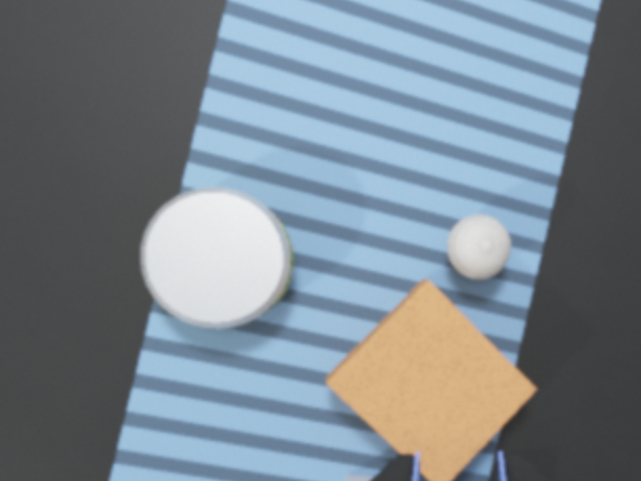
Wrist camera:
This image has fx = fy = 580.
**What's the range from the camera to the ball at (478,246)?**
approx. 358mm

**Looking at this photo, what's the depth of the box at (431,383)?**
approx. 361mm

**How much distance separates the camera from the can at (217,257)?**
approx. 371mm

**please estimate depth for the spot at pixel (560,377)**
approx. 393mm

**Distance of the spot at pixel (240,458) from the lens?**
approx. 397mm

